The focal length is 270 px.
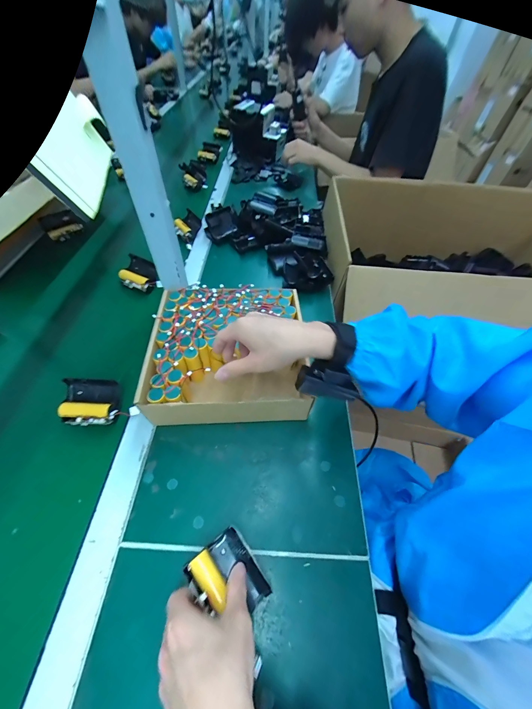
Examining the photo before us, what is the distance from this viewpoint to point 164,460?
1.262 feet

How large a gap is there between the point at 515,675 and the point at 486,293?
1.697 ft

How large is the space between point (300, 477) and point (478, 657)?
213mm

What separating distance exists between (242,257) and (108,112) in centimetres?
39.3

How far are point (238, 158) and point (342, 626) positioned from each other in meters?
1.372

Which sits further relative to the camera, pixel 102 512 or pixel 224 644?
pixel 102 512

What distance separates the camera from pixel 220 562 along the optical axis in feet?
1.017

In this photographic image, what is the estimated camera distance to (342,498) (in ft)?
1.187

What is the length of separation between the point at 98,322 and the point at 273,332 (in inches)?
16.97

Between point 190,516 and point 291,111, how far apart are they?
1286mm

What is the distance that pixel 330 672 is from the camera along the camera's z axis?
0.886 ft

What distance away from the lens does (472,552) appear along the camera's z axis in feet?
0.770

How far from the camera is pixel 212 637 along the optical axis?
21.9 centimetres

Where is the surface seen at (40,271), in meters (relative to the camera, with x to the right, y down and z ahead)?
(-0.551, -0.204, 0.667)

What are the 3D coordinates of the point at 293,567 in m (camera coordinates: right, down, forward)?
(0.033, 0.249, 0.319)

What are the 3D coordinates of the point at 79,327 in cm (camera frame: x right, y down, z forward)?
(-38.1, -5.6, 55.6)

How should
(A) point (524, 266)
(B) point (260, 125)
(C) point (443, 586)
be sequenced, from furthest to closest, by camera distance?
(B) point (260, 125) → (A) point (524, 266) → (C) point (443, 586)

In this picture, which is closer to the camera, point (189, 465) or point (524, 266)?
point (189, 465)

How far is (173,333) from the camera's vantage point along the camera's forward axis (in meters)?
0.422

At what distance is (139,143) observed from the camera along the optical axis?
13.73 inches

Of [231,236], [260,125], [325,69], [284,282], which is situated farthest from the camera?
[325,69]

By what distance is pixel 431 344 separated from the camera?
0.315 metres

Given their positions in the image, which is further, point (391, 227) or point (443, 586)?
point (391, 227)
